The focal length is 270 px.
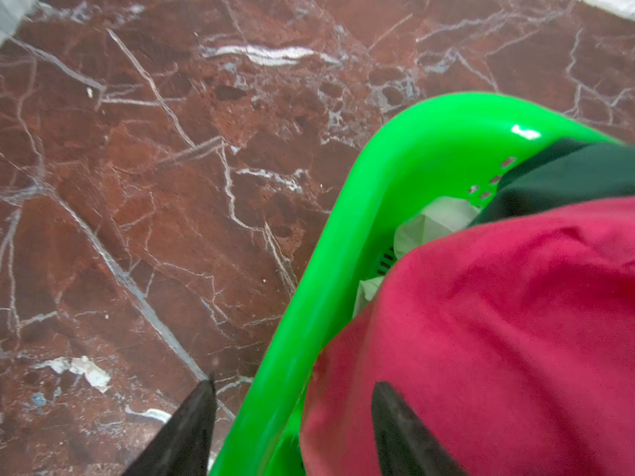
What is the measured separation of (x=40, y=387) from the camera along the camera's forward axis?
16.7 centimetres

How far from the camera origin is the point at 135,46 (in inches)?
9.00

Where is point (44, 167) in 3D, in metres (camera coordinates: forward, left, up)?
(0.197, 0.224, 0.054)

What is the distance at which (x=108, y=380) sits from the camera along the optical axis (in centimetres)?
17.3

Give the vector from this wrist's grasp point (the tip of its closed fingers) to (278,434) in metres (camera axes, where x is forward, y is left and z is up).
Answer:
(0.008, 0.005, -0.020)

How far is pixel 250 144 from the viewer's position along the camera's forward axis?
0.725ft

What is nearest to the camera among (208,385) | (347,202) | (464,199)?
(208,385)

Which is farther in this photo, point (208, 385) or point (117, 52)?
point (117, 52)

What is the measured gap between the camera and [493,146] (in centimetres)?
13.9

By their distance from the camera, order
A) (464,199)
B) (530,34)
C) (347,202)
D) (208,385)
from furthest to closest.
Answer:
(530,34) → (464,199) → (347,202) → (208,385)

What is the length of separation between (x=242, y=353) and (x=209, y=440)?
10.6cm

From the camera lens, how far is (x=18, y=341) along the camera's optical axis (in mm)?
170

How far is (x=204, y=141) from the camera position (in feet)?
0.71

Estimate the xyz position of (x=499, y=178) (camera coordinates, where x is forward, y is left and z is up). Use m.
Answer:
(0.152, -0.095, 0.029)

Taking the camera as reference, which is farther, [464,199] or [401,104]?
[401,104]

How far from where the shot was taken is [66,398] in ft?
0.55

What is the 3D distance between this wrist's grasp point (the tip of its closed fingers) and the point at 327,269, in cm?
4.5

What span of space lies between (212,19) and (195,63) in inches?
1.86

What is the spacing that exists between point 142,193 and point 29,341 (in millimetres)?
127

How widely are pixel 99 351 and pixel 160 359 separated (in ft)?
0.15

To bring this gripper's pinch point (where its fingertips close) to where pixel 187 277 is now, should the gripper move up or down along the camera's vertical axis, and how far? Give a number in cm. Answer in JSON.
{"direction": "up", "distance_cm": 2.3}

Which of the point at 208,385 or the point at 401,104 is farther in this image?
the point at 401,104

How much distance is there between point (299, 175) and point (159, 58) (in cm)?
16.4

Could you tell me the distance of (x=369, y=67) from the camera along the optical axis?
0.25 metres

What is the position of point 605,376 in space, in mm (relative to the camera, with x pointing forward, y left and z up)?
(95, -91, -41)

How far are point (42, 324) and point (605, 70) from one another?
51.2 cm

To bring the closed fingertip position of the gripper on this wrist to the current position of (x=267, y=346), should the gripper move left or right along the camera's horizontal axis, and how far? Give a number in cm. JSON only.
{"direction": "left", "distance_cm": 2.6}
